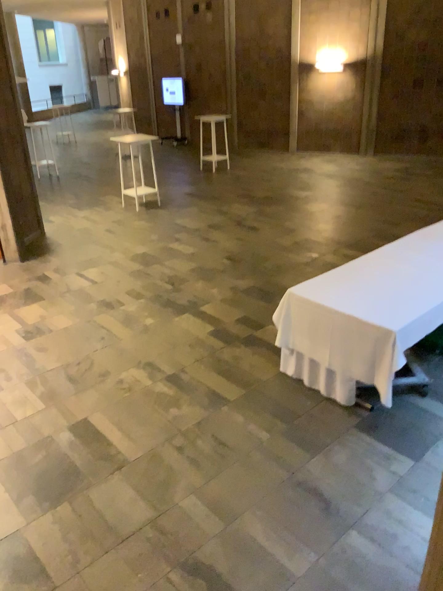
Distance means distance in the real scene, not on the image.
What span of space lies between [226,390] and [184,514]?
1.15 m

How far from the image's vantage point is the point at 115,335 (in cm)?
452

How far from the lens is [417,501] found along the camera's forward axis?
2.71 metres

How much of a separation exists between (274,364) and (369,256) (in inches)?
47.2

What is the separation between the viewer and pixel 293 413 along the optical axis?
3.43 m

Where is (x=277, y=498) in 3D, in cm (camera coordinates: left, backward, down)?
(-32, -276, 118)

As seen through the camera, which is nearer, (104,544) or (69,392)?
(104,544)

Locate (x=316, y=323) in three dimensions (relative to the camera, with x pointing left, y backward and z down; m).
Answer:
(-0.67, -3.44, 0.24)

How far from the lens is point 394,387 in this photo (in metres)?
3.55

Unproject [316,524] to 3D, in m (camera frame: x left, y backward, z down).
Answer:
(-0.50, -2.60, 1.24)

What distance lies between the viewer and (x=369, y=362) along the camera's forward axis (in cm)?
322

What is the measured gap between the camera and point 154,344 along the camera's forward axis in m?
4.35

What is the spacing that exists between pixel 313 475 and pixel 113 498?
1.17 meters

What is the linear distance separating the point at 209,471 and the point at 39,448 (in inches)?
44.8

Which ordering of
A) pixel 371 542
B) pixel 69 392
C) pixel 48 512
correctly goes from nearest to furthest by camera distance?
pixel 371 542
pixel 48 512
pixel 69 392

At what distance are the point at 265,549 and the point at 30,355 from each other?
2667 mm

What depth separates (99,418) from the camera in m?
3.45

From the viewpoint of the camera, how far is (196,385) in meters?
3.78

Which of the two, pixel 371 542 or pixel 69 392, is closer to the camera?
pixel 371 542

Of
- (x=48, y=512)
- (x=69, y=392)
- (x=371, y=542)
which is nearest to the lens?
(x=371, y=542)

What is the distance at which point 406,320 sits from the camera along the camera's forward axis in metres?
3.11

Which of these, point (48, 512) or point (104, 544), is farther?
point (48, 512)

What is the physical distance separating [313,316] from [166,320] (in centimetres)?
175
